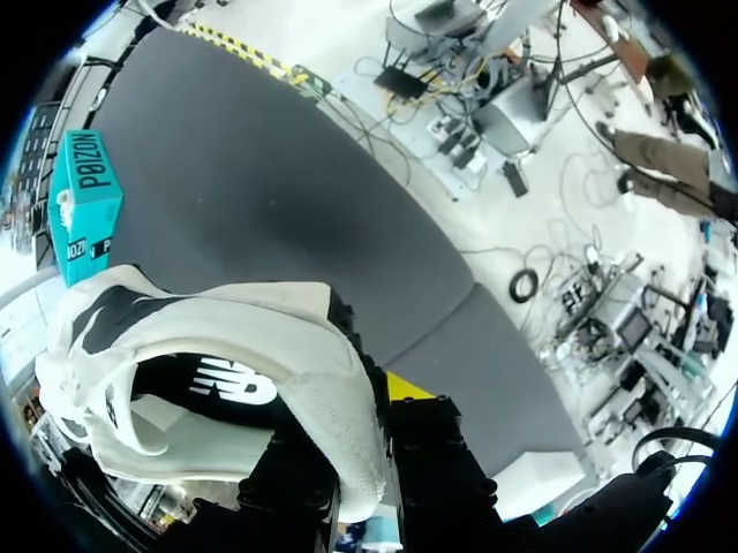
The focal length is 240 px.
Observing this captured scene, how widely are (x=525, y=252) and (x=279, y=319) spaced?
130.7 cm

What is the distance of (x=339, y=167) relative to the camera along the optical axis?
311 mm

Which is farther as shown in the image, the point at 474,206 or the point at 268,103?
the point at 474,206

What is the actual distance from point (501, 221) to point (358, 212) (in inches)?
38.37

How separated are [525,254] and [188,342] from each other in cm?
134.2

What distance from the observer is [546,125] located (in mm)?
597

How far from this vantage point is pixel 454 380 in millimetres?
409

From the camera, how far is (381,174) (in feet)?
1.025

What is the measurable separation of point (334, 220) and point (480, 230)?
0.927 meters

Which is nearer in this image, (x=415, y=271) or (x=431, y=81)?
(x=415, y=271)

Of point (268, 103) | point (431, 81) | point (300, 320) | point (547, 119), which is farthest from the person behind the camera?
point (431, 81)

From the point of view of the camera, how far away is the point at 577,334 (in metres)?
1.115

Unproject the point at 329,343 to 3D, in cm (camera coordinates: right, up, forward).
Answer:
(-1.4, -2.2, 8.4)

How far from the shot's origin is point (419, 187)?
98.4 centimetres

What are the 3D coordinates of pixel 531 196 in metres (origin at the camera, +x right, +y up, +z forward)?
(0.814, 0.438, 0.980)

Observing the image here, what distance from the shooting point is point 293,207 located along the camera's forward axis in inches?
12.97

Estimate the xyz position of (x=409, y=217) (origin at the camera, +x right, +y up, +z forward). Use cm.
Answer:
(5.6, 9.2, 32.9)

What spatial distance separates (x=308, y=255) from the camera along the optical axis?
35.0 centimetres

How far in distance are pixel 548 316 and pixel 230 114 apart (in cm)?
164.1

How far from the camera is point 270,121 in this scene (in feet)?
0.947

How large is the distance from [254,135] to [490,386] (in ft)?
2.024

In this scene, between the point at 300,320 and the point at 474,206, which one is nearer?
the point at 300,320

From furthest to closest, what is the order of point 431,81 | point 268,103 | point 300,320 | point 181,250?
point 431,81
point 181,250
point 268,103
point 300,320
